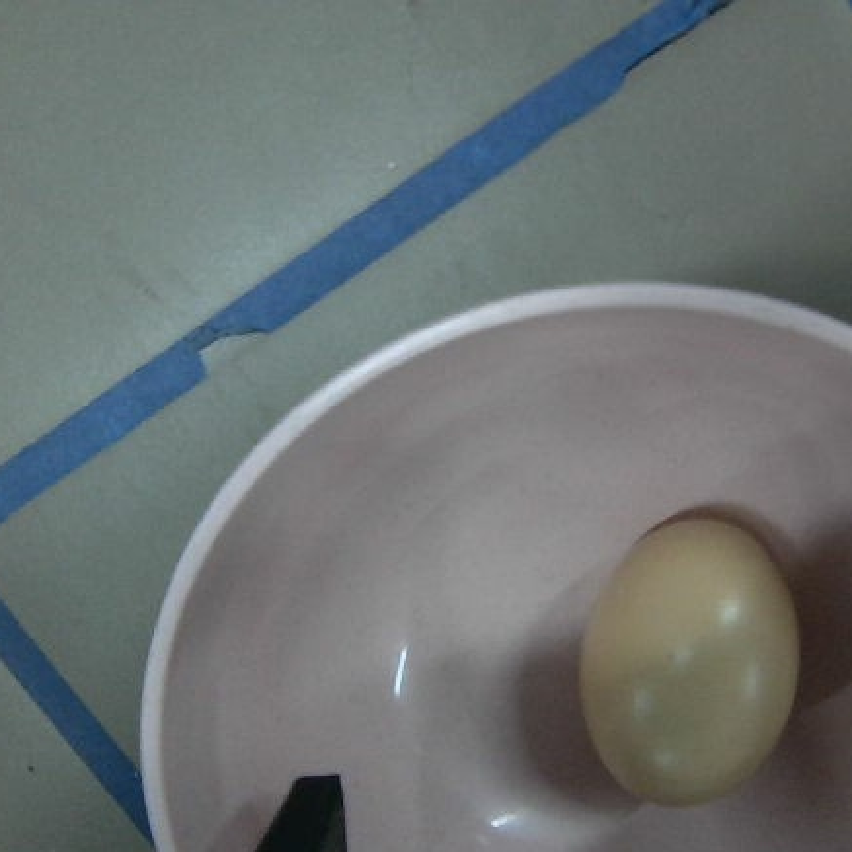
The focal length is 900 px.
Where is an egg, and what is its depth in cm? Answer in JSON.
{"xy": [687, 673], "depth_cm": 17.0}
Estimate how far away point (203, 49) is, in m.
0.184
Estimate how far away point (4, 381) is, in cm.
19.8
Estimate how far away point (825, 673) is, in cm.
19.0
